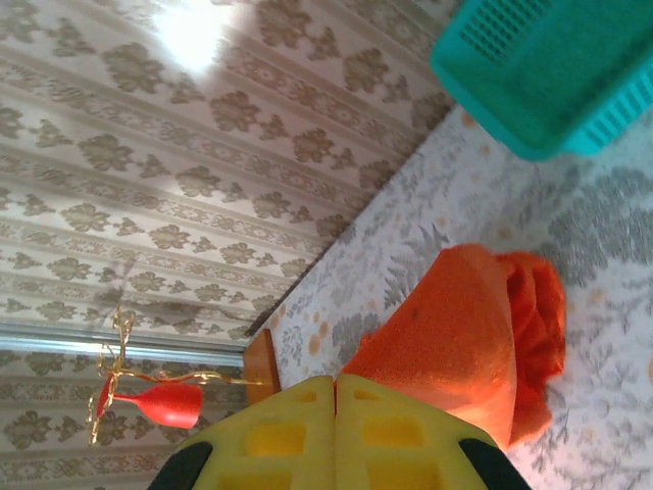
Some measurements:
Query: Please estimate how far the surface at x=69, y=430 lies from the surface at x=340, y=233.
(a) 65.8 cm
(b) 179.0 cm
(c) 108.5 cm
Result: a
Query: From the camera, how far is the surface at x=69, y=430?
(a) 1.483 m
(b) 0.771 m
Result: b
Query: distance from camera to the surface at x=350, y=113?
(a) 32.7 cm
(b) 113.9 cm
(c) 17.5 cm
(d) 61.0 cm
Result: d
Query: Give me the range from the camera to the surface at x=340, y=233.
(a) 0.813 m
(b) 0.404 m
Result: a
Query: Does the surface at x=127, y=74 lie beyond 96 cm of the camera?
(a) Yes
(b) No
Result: b
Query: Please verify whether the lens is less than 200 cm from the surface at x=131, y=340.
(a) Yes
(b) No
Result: a
